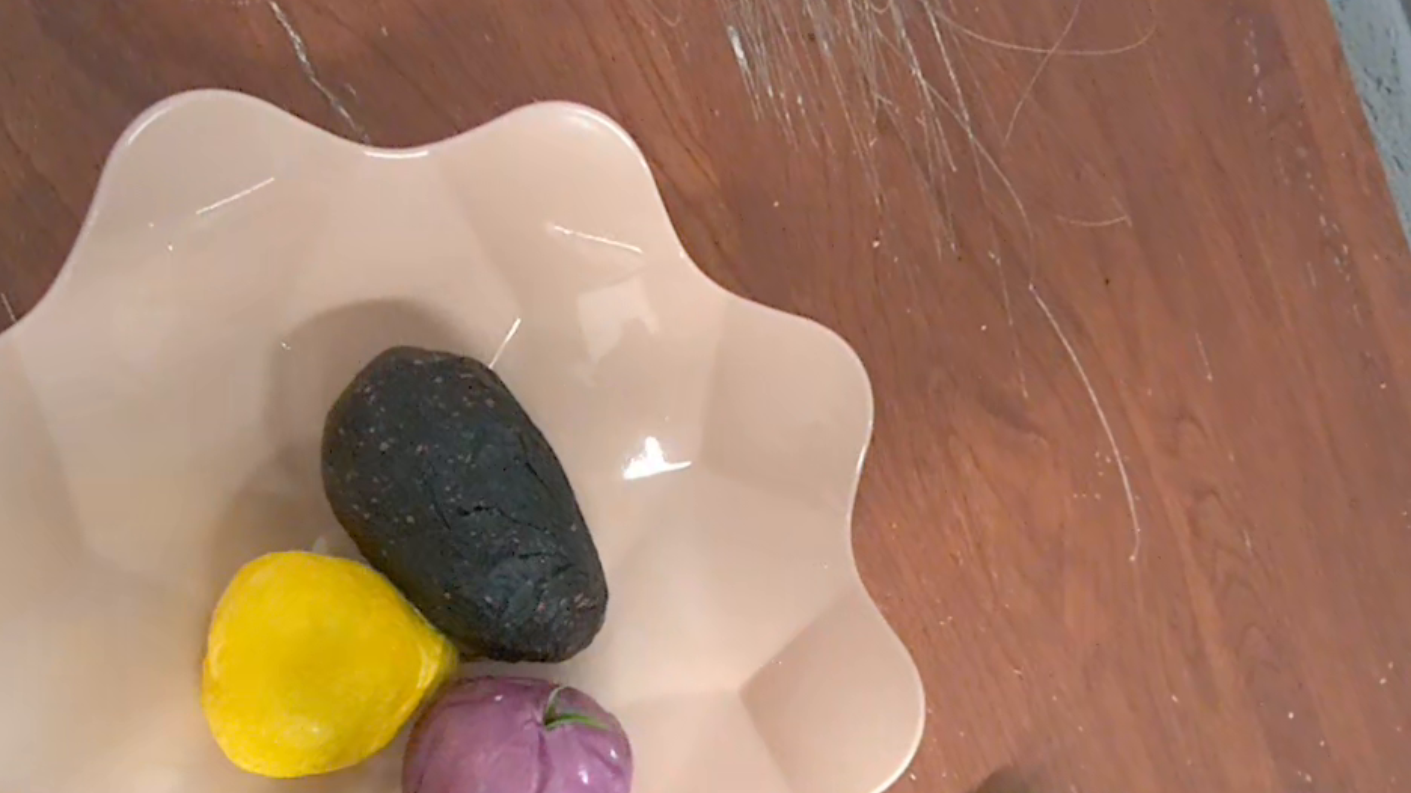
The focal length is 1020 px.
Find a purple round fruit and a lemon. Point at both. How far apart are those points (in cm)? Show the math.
Purple round fruit: pixel (516, 769), depth ≈ 25.2 cm
Lemon: pixel (306, 683), depth ≈ 24.6 cm
Gap across the image ≈ 5.4 cm
Depth gap = 25.2 - 24.6 = 0.6 cm
Distance = sqrt(gap across the image^2 + depth gap^2) = sqrt(5.4^2 + 0.6^2) = 5.4 cm
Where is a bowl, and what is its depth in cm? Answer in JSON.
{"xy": [11, 541], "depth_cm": 22.8}
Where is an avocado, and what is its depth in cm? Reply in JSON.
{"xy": [460, 504], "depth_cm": 25.5}
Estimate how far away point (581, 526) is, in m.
0.278
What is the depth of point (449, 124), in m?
0.325
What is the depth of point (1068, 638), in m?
0.418
